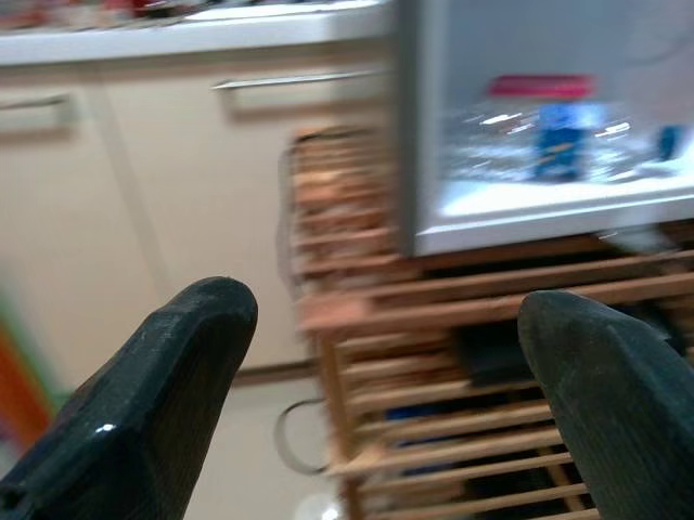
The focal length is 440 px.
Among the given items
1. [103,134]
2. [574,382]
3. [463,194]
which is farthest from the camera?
[103,134]

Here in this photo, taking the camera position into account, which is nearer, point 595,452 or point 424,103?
point 595,452

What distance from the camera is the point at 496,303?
319mm

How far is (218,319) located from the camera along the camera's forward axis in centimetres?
8.1

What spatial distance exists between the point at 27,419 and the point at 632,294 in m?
1.121

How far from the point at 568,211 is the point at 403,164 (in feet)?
0.493

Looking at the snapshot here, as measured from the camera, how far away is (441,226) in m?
0.350

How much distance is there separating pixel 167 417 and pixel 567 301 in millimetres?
75

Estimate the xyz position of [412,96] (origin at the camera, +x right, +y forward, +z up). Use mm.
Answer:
(41, 291, 108)

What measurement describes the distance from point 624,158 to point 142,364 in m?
0.420

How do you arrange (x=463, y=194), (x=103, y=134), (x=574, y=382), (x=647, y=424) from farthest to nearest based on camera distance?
(x=103, y=134), (x=463, y=194), (x=574, y=382), (x=647, y=424)

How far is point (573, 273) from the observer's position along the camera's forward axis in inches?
13.63

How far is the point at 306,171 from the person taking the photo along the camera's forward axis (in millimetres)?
554

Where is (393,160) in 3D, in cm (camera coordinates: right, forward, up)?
(3.1, 32.2, 7.2)

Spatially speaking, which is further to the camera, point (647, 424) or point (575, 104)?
point (575, 104)

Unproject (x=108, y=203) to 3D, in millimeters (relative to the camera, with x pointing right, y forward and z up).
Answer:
(-412, 744, 96)

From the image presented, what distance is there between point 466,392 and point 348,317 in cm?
21.9

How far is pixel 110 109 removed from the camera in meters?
0.663

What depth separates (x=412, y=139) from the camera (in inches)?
12.08

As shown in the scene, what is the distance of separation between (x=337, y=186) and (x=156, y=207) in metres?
0.412

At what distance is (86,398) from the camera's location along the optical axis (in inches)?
2.34

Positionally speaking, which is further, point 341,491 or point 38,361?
point 38,361

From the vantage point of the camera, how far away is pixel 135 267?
2.670 feet
